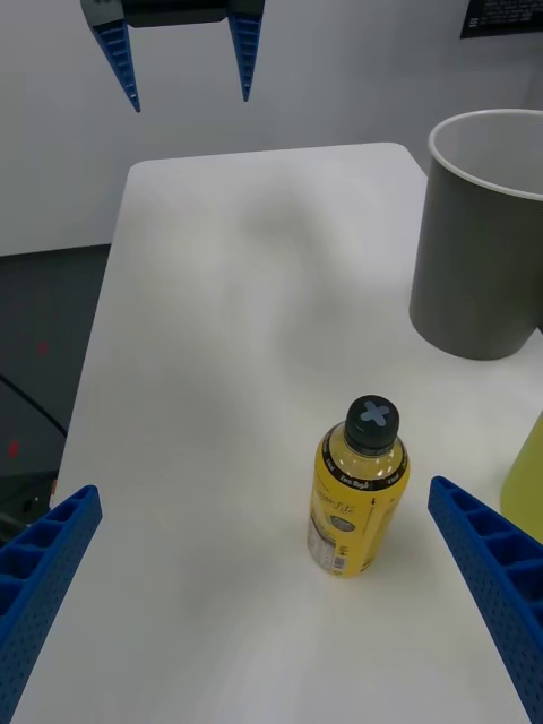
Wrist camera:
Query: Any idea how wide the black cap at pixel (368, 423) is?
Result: About 30 mm across.
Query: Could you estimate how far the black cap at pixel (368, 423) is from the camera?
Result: About 256 mm from the camera.
